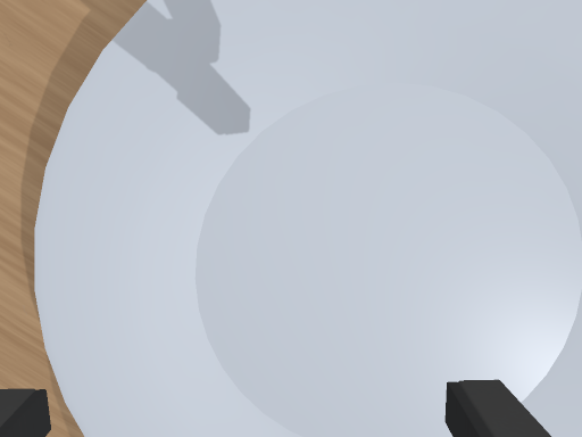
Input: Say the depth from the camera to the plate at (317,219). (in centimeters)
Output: 19.1 cm.
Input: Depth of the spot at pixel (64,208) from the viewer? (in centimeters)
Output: It's 17.8 cm away.
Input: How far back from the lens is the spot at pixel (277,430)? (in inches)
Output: I'd estimate 8.2 in.
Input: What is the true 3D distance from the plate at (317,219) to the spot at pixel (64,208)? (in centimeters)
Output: ~9.3 cm
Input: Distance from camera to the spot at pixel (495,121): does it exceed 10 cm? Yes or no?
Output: yes
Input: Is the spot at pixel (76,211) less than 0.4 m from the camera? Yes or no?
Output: yes
